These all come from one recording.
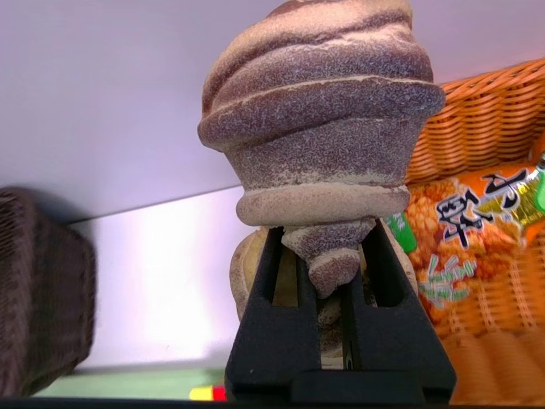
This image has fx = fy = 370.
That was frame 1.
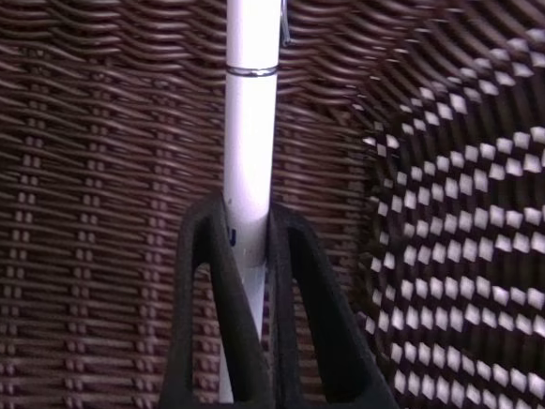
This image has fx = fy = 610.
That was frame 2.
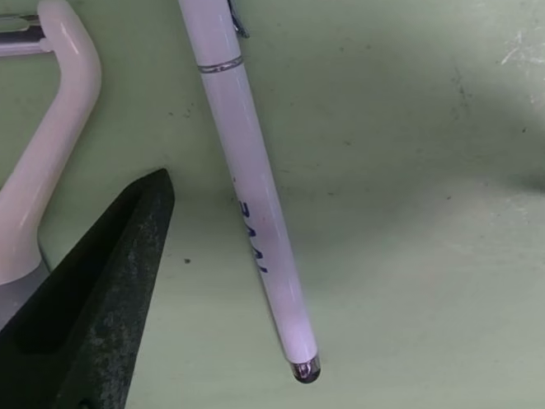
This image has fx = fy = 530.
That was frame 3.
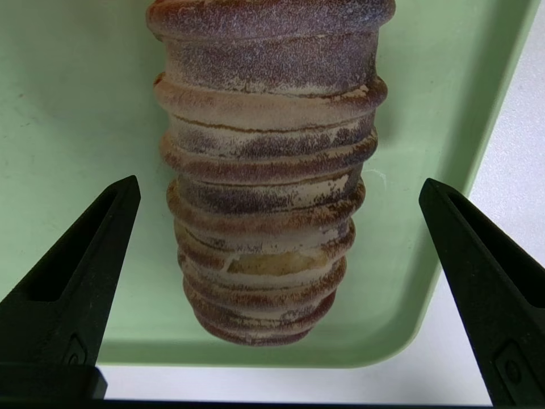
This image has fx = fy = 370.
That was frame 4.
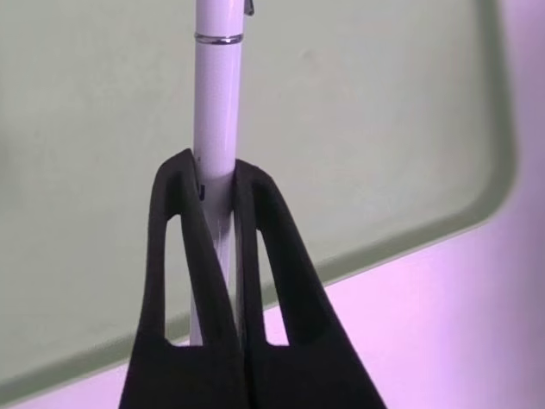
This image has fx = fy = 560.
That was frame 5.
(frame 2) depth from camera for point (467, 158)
0.202 m.
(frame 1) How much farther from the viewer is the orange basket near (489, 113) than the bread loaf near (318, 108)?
0.166 m.
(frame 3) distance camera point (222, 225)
0.133 m.
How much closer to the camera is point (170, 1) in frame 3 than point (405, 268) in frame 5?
0.224 m.
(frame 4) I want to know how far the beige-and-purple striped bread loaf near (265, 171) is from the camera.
0.102 m.
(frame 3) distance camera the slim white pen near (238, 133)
0.115 m.
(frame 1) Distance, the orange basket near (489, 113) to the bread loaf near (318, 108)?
0.219 m.
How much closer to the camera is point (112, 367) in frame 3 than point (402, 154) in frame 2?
0.136 m.
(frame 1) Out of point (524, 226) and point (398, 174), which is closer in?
Point (398, 174).
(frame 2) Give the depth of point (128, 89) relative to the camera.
0.199 m.
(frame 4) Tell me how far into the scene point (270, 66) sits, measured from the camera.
0.089 m.
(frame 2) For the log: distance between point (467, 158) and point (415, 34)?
0.043 m.
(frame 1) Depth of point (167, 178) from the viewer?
0.351 m.
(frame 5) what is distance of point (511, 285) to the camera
0.369 m.
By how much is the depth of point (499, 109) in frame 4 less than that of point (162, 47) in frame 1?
0.075 m.
